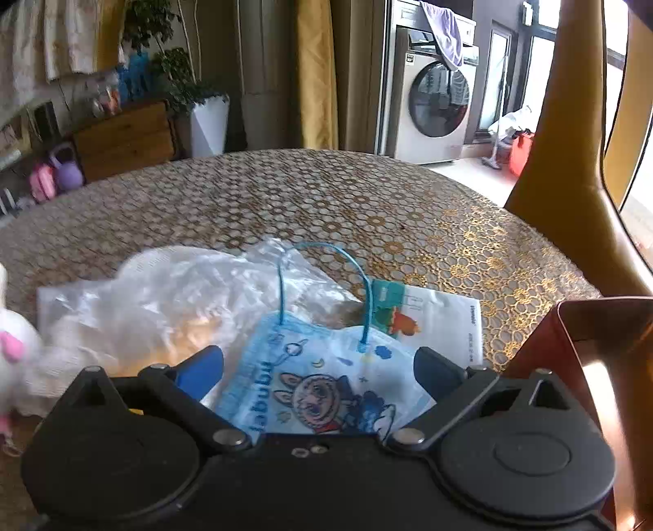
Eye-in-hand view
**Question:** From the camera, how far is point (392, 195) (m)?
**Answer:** About 0.360 m.

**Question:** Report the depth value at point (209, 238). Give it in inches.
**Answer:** Depth: 11.6 in.

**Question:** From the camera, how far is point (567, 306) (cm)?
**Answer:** It's 14.8 cm away.

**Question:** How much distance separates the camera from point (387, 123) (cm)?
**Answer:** I'd estimate 137.4 cm.

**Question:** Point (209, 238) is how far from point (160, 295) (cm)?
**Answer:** They're about 14.0 cm apart.

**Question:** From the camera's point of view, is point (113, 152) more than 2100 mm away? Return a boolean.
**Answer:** False

